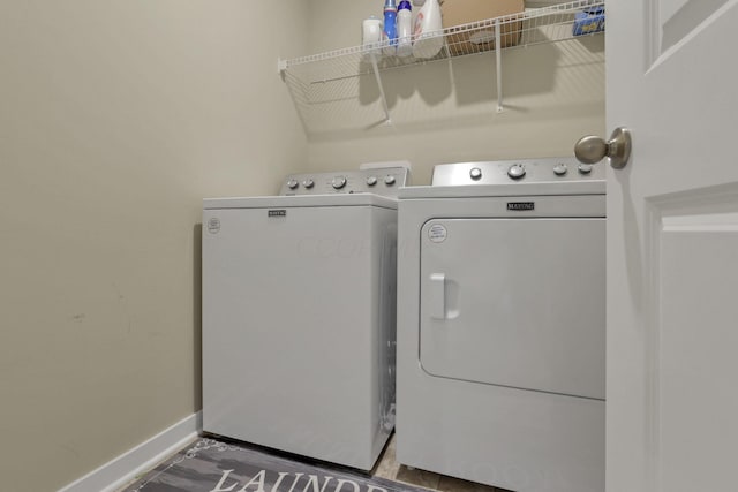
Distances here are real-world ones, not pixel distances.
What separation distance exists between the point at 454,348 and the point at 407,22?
5.18 feet

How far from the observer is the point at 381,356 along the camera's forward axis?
4.12ft

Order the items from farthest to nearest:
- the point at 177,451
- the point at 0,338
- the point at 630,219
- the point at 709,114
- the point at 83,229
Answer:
the point at 177,451 → the point at 83,229 → the point at 0,338 → the point at 630,219 → the point at 709,114

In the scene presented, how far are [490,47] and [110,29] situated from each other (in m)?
1.60

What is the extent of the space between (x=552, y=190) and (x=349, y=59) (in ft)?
5.16

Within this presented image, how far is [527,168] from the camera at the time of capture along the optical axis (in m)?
1.57

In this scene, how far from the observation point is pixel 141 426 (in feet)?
4.00

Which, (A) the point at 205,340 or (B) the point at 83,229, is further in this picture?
(A) the point at 205,340

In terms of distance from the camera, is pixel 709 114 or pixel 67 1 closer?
pixel 709 114

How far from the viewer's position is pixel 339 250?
47.1 inches

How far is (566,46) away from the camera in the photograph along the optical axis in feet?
5.72

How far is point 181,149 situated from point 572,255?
138 centimetres

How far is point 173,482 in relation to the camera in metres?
1.16

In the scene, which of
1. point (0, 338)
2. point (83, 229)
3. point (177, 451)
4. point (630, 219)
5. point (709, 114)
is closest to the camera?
point (709, 114)

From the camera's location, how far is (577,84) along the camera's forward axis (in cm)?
173

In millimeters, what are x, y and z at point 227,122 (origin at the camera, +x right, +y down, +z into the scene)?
(-623, -544, 1599)

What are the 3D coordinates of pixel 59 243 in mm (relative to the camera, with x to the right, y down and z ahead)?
(-856, -6, 1003)

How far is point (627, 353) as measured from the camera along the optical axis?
57 centimetres

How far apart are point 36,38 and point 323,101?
144cm

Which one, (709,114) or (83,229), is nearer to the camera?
(709,114)

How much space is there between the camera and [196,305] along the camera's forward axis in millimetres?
1435

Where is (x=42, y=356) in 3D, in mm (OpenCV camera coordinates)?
(-873, 296, 968)

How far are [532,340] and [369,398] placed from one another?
0.53 m
